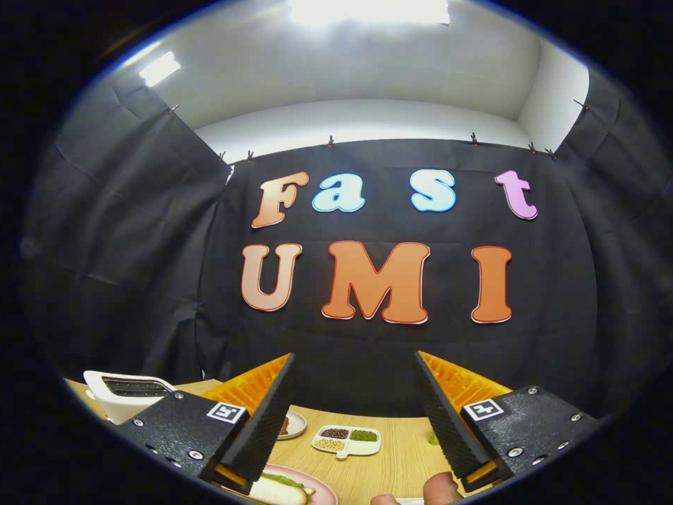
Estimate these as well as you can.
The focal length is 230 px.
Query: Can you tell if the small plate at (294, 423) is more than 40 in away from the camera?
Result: No.
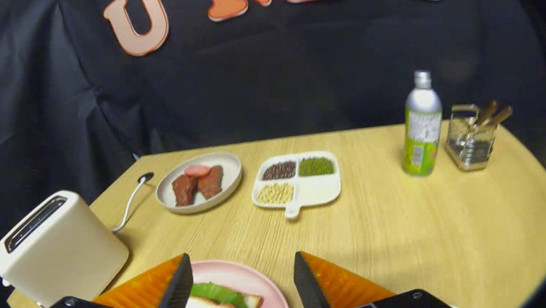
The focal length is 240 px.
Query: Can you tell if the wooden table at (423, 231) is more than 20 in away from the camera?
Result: No.
